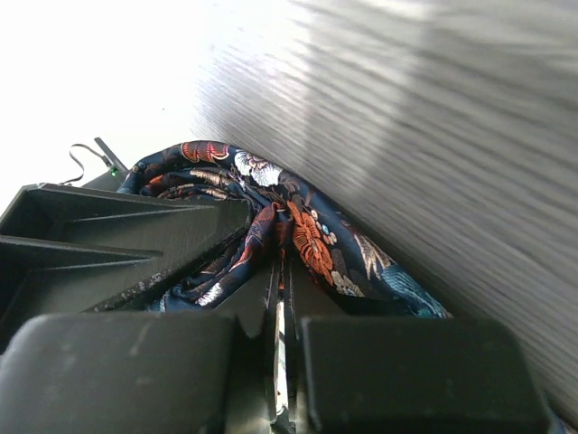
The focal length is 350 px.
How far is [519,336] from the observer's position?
0.243ft

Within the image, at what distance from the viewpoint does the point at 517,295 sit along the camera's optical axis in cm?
6.8

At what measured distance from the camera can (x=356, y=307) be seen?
0.101 m

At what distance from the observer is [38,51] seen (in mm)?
514

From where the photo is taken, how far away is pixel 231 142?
136 millimetres

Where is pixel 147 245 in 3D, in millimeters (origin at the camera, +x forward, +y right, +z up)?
(123, -50, -10)

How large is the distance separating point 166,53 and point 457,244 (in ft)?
0.400

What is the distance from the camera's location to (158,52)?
13.8cm

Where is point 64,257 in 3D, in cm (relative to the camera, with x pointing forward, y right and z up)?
(11.7, -7.5, -1.4)

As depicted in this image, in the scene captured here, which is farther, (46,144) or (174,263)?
(46,144)

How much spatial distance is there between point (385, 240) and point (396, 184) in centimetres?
2.1

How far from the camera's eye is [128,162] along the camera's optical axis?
457 millimetres

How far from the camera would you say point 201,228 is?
0.126 metres

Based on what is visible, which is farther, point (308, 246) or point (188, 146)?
point (188, 146)

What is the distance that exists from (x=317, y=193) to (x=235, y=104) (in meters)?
0.040

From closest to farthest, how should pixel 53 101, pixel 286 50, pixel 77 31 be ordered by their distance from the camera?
pixel 286 50 → pixel 77 31 → pixel 53 101

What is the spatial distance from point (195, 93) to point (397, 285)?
0.101 metres
